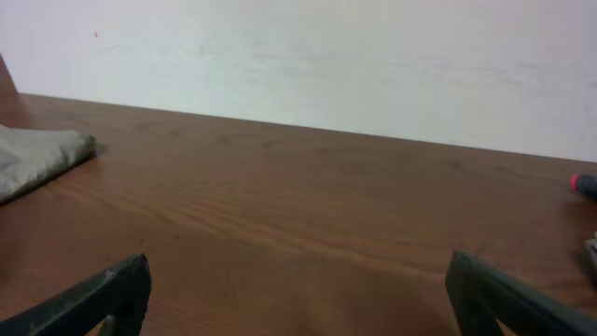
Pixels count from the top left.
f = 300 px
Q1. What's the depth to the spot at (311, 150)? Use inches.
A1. approximately 21.3 in

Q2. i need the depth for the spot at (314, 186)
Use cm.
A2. approximately 44.6 cm

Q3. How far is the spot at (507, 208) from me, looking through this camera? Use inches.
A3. approximately 15.7 in

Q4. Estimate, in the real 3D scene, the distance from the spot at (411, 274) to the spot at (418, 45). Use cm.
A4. approximately 37.9 cm

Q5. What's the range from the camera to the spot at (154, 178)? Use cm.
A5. approximately 45.9 cm

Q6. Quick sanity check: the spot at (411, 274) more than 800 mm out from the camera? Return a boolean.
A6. false

